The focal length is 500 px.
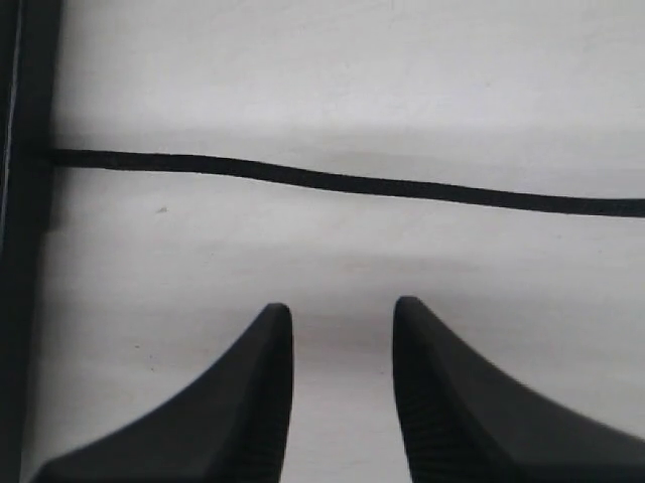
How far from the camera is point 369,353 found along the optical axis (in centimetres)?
20.3

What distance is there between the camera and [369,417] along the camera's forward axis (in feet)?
0.673

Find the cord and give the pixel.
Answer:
(353, 183)

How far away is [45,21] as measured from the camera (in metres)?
0.183

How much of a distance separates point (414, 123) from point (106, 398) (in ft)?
0.565

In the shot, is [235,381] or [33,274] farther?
[33,274]

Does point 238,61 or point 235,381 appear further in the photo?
point 238,61

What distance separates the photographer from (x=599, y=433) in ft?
0.198

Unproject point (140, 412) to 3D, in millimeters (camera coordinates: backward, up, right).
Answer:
(-213, -81, -77)

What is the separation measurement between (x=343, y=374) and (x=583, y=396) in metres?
0.095

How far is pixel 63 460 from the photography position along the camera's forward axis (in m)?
0.057

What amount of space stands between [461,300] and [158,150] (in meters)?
0.135

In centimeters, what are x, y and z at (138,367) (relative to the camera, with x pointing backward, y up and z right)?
(-21.1, -6.2, -7.7)

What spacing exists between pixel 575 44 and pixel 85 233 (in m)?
0.205

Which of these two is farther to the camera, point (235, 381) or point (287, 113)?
point (287, 113)

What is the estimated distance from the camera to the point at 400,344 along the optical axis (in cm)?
10.6

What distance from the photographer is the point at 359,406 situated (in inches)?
8.07

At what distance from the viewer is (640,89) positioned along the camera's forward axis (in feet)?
0.607
